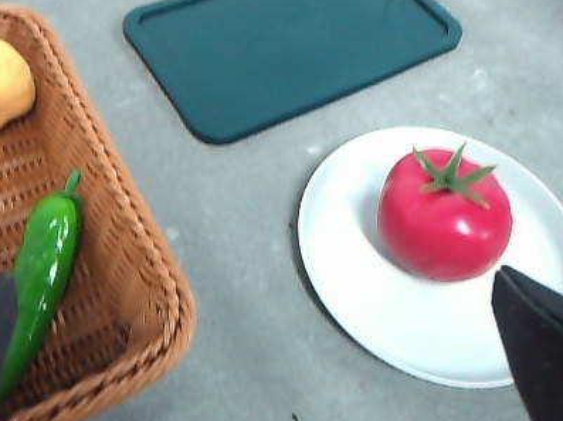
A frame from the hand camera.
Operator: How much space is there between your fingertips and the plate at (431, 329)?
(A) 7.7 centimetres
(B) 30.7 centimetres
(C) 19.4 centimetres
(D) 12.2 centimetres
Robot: B
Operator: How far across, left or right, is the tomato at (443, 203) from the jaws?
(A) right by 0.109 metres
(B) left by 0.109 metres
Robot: A
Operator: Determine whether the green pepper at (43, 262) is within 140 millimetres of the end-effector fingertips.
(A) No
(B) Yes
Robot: A
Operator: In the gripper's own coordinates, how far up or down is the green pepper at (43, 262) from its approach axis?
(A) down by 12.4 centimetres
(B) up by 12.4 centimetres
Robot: A
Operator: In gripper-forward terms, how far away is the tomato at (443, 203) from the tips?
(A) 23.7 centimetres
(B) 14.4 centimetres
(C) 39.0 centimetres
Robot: A
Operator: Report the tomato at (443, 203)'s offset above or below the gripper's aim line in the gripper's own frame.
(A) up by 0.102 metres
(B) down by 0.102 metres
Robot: B
